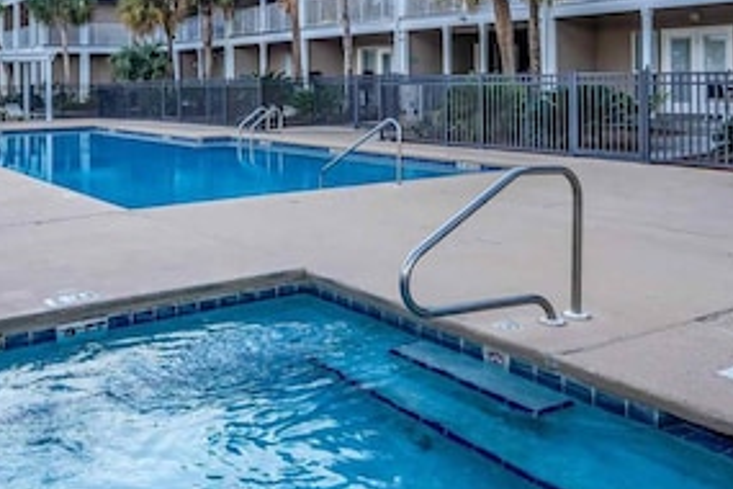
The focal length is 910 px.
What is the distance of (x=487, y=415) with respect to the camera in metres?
4.87

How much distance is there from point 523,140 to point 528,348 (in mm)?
13978

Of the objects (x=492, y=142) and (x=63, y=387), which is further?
(x=492, y=142)

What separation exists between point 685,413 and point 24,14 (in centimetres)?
4723

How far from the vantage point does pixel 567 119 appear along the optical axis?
58.4 ft

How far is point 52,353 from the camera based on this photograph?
220 inches

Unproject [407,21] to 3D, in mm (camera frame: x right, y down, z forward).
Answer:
(1104, -6380, 26331)

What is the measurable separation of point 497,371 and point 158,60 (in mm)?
33301

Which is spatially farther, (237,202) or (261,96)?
(261,96)

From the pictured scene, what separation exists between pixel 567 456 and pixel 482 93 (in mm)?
15793

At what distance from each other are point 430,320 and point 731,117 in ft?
36.1

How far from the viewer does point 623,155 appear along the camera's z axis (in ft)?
54.6

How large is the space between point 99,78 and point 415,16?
21.3 meters

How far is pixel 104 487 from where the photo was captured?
399 centimetres

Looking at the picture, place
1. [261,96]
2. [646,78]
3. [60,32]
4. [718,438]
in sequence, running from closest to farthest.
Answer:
[718,438] < [646,78] < [261,96] < [60,32]

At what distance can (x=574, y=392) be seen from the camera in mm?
4927

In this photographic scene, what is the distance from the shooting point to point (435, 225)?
9218 mm

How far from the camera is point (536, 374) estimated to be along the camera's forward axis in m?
5.16

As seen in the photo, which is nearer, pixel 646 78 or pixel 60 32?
pixel 646 78

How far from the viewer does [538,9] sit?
21.5 m

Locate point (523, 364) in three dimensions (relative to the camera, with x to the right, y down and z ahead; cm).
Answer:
(85, 66, 525)

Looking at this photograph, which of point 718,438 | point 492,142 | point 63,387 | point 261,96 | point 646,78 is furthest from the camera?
point 261,96

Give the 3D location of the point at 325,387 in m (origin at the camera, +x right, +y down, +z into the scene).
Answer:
(-0.25, 0.82, 5.31)
